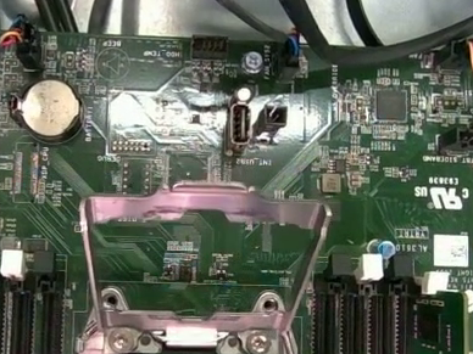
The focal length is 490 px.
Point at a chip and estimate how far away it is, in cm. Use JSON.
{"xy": [391, 108], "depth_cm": 17.7}
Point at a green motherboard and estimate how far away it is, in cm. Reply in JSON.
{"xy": [429, 161], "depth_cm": 17.7}
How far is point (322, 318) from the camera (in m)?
0.169
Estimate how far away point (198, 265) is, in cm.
17.1
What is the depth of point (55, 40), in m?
0.174
